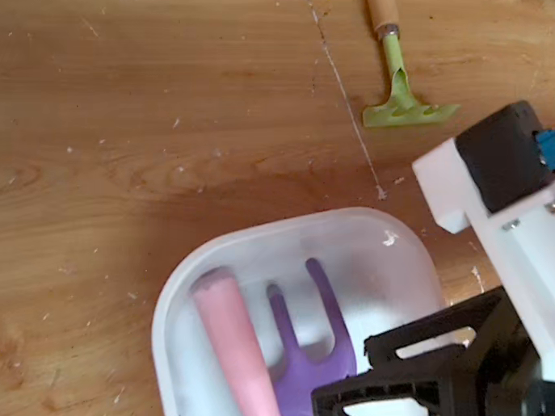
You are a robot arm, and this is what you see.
Pixel (245, 158) is at a depth of 15.7 inches.
Pixel (330, 245) is at a depth of 14.1 inches.
Pixel (178, 194) is at a depth of 15.0 inches.
Pixel (216, 245) is at a depth of 12.1 inches.
Pixel (155, 119) is at a depth of 15.5 inches.
